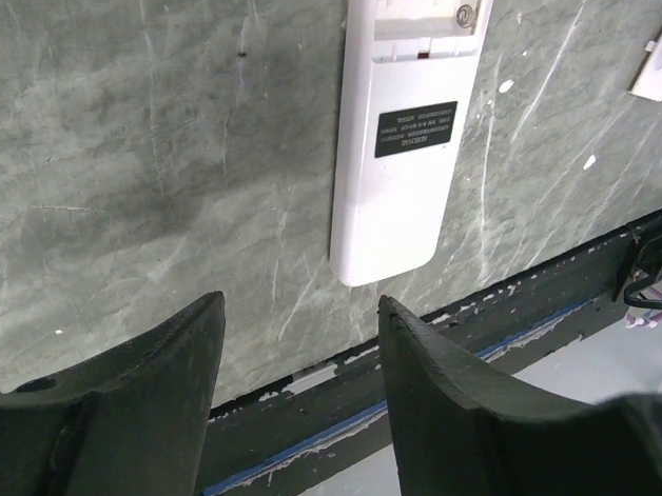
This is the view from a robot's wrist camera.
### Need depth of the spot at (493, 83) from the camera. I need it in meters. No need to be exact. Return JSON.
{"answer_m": 0.21}

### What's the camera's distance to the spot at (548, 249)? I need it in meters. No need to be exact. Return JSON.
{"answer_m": 0.31}

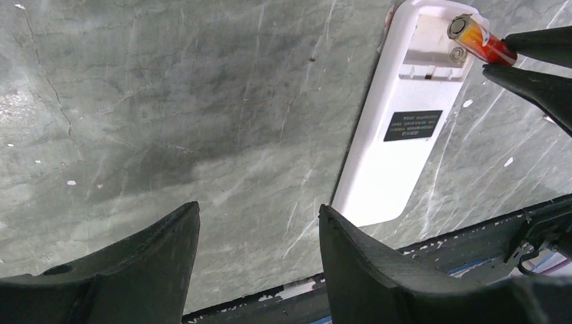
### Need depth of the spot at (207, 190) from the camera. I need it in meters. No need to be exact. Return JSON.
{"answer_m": 0.17}

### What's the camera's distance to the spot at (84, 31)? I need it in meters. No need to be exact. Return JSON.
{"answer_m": 0.11}

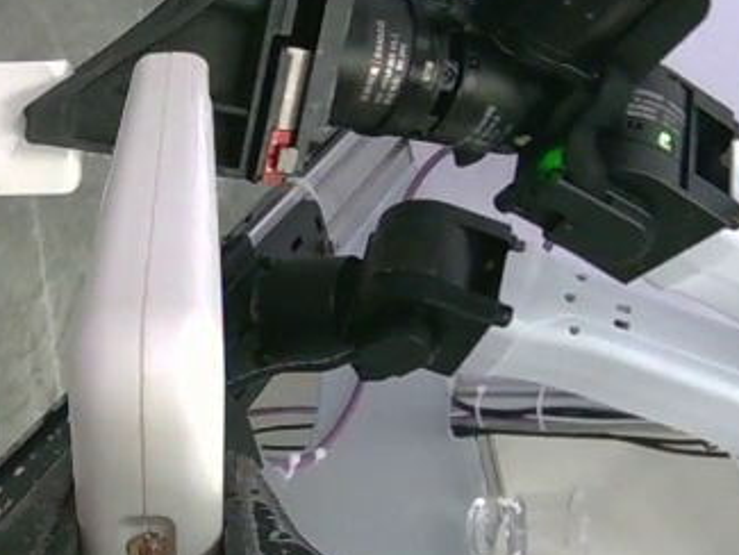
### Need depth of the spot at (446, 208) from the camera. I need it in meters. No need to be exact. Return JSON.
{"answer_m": 0.54}

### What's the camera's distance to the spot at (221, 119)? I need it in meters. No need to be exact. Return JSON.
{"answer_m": 0.36}

